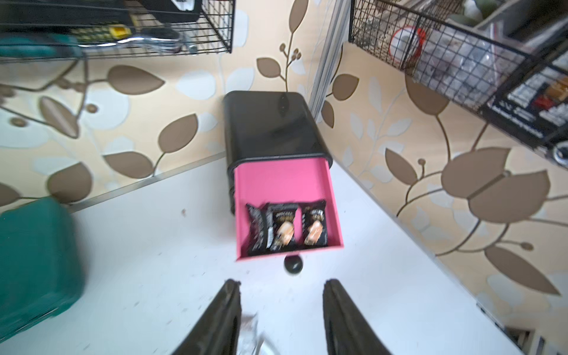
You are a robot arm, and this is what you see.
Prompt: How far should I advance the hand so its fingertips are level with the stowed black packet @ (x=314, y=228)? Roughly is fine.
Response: About 20cm

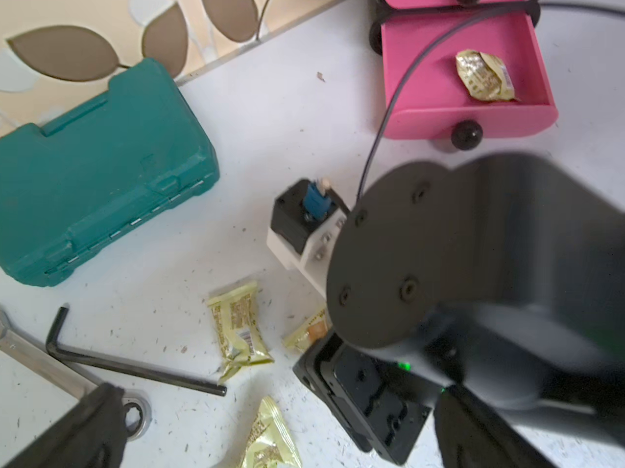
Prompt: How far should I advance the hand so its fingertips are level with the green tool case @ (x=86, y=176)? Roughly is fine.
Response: About 27cm

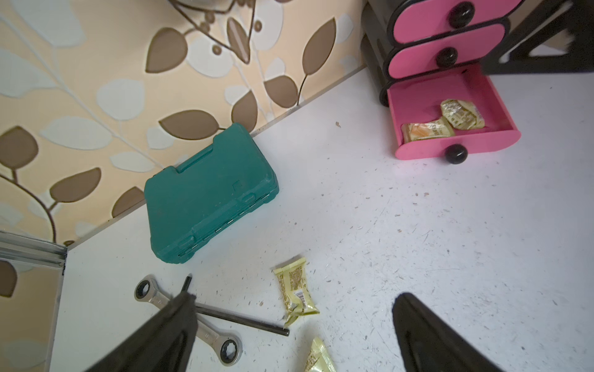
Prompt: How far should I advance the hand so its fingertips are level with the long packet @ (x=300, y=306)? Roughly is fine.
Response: About 13cm

